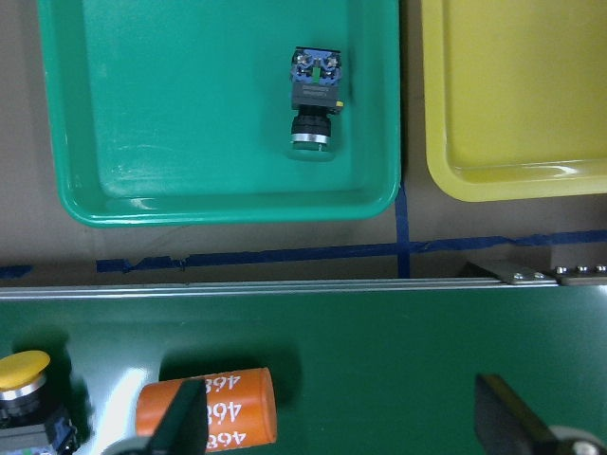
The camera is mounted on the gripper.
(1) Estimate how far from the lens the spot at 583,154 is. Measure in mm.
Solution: 353 mm
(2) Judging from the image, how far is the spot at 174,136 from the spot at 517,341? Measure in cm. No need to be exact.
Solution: 29 cm
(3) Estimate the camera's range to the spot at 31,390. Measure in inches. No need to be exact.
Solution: 11 in
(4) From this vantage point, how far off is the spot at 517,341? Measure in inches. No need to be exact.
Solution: 12 in
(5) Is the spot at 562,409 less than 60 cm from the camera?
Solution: Yes
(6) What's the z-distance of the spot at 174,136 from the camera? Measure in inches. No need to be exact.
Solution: 13 in
